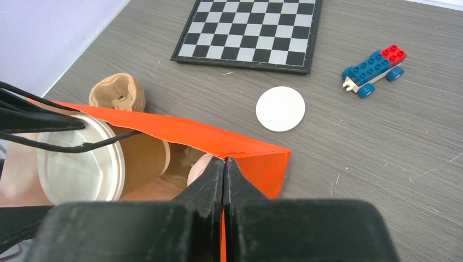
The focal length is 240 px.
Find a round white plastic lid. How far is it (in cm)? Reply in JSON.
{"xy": [280, 107], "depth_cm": 46.0}
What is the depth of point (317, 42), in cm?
51.5
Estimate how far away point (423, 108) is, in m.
0.415
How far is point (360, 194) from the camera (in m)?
0.383
